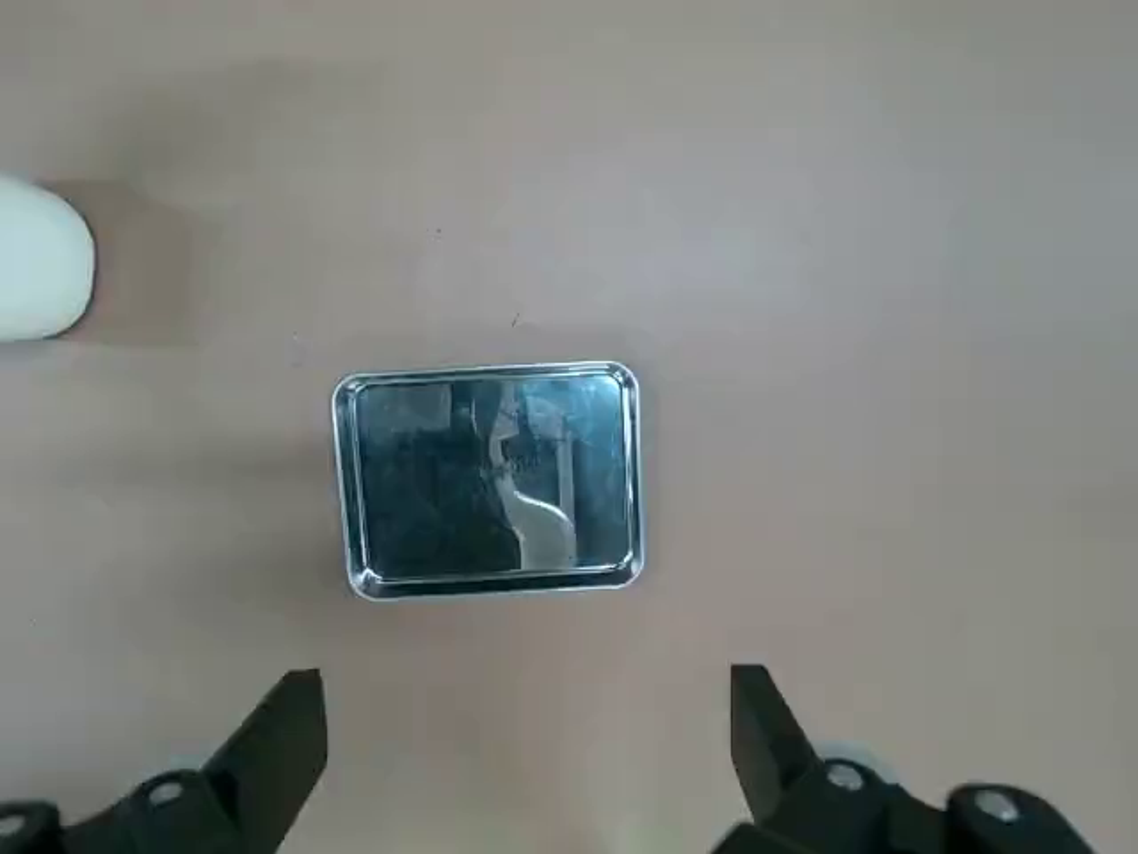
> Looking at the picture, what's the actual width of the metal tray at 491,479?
267 mm
